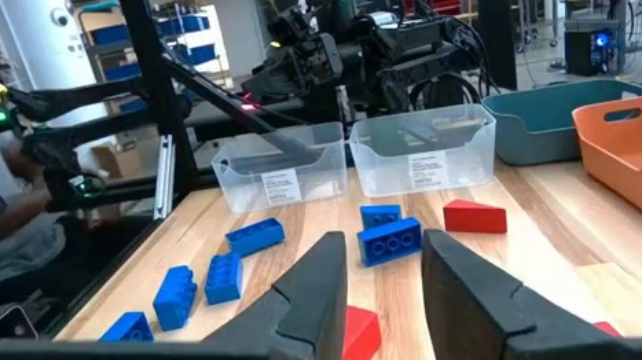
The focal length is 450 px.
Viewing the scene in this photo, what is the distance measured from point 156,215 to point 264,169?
0.188 meters

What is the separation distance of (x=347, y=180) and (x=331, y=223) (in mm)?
99

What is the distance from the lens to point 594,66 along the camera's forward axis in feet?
13.523

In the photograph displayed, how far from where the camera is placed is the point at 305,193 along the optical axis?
0.648 m

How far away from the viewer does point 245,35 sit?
14.292 ft

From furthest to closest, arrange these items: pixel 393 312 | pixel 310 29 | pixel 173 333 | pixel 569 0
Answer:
pixel 569 0
pixel 310 29
pixel 173 333
pixel 393 312

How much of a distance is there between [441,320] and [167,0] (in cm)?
472.6

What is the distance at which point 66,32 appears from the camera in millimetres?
3267

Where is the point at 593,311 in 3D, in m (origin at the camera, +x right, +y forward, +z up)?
(0.208, 0.333, -0.100)

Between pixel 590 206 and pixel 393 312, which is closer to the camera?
pixel 393 312

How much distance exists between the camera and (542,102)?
70.2 cm

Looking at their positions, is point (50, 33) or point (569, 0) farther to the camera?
point (569, 0)

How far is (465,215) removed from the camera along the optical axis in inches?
18.74

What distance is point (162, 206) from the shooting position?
0.714 meters

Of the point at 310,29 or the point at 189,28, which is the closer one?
the point at 310,29

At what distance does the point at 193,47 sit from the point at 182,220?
3.895 meters

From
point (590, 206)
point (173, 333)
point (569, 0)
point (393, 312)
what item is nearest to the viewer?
point (393, 312)

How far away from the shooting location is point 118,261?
0.582 m

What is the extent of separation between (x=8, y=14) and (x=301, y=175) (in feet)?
11.077

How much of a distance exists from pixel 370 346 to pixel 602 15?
4.992m

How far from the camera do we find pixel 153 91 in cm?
74.9

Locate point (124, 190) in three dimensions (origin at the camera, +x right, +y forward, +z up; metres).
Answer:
(-0.361, 0.838, -0.019)

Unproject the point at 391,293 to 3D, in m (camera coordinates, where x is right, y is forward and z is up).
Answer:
(0.064, 0.408, -0.103)
